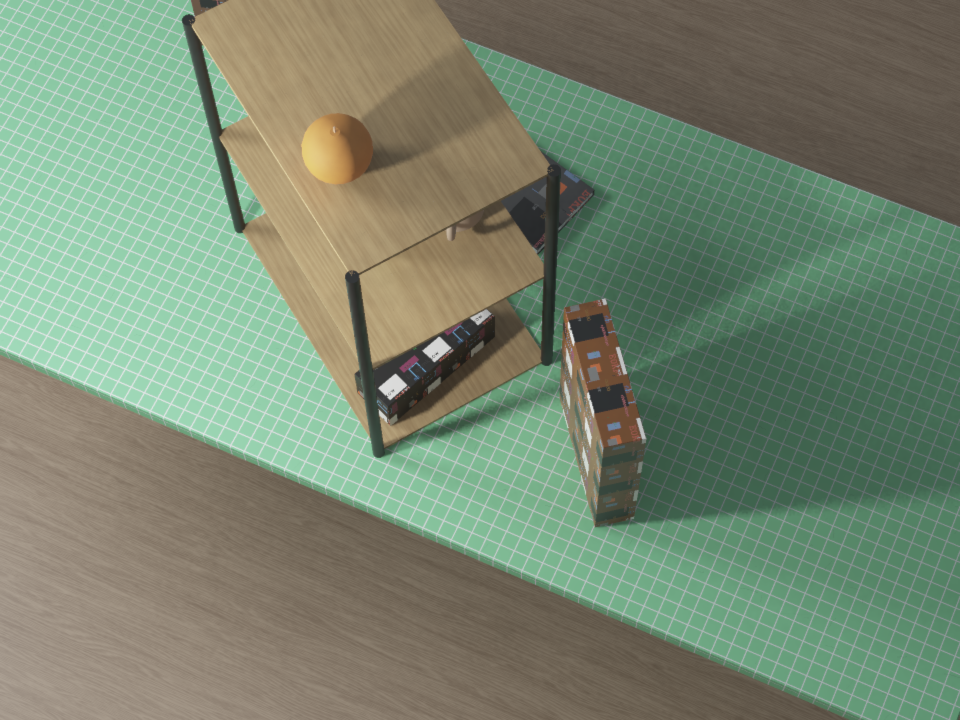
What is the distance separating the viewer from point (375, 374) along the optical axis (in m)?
2.882

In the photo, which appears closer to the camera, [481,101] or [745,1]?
[481,101]

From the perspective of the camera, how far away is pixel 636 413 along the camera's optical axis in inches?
103.08

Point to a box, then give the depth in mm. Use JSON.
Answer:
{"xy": [601, 412], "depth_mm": 2619}

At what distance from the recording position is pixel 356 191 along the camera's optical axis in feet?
8.096

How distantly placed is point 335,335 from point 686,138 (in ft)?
2.010

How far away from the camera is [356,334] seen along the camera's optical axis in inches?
100.21

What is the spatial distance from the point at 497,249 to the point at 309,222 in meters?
0.253

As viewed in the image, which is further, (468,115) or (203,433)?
(203,433)

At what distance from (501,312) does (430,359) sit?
6.30 inches

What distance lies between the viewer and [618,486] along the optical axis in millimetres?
2736

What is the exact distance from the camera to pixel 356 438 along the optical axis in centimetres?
292.2

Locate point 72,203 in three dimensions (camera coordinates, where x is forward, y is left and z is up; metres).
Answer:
(3.086, 0.606, 0.233)

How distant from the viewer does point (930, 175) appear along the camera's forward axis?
413.2cm

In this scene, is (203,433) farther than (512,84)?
No

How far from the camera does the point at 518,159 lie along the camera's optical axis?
97.75 inches

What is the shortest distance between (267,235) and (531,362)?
0.438 m

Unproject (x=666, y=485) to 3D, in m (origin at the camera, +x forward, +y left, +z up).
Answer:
(2.886, -0.259, -0.174)
